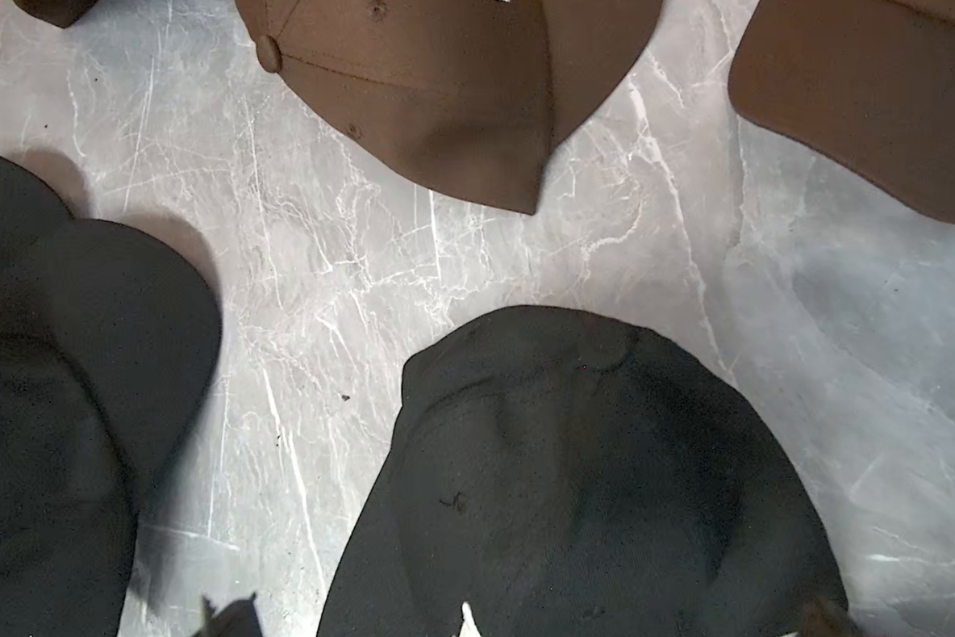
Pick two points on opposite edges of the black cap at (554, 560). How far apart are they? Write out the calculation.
Actual size ≈ 22.5 cm
Edge pixels: (341, 560), (834, 560)
Apparent size = 834 − 341 = 493 px
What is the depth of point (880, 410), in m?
0.244
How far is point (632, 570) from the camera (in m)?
0.169
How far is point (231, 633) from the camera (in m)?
0.087
